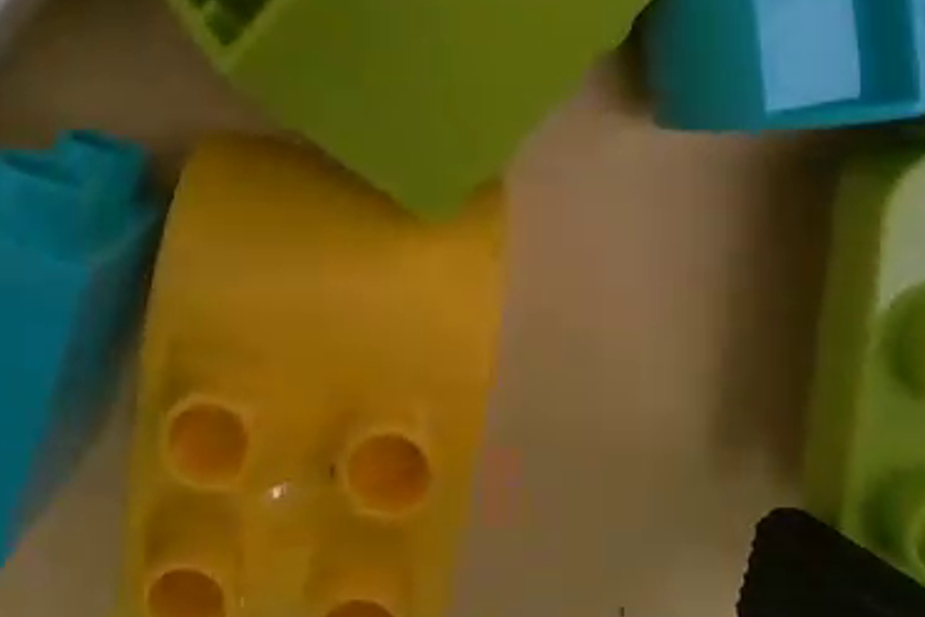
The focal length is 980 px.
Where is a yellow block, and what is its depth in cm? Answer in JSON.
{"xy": [307, 409], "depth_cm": 8.8}
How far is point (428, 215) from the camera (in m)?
0.09
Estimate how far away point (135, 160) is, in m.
0.10
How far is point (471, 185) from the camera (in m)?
0.09
